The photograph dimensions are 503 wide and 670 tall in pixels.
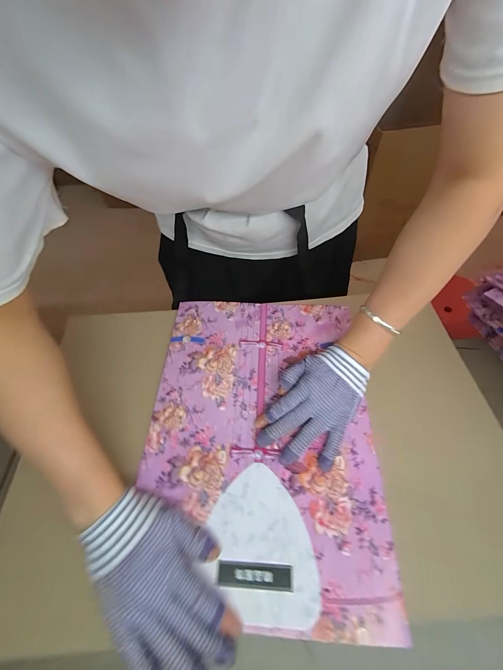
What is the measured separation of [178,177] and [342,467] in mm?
342

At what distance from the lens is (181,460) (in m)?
0.34

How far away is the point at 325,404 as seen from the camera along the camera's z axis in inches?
13.63

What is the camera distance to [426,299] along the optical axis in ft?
1.04

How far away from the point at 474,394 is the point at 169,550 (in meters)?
0.42

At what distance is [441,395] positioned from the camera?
0.43 metres

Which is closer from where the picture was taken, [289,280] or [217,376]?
[217,376]

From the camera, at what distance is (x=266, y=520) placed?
304mm

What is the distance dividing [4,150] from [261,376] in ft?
1.09

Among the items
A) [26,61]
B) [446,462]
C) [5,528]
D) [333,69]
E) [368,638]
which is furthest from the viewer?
[446,462]

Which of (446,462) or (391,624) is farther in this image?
(446,462)

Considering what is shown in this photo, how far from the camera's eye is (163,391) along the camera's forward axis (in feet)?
1.27

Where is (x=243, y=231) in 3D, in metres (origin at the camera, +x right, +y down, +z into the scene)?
(-0.012, -0.146, 0.395)

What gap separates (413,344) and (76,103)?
1.691 ft

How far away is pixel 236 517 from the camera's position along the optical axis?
30.8 cm

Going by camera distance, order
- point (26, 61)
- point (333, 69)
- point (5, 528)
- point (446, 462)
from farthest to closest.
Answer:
point (446, 462), point (5, 528), point (333, 69), point (26, 61)

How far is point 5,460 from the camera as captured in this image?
39.9 cm

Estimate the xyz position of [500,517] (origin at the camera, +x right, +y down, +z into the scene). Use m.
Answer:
(0.292, 0.213, 0.329)

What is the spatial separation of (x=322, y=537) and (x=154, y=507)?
17.6 cm

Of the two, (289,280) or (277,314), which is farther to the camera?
(289,280)

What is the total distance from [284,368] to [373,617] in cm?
26.8

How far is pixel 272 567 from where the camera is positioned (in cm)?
28.1

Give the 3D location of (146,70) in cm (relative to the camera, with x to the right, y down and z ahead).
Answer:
(-5.3, -13.3, 14.1)
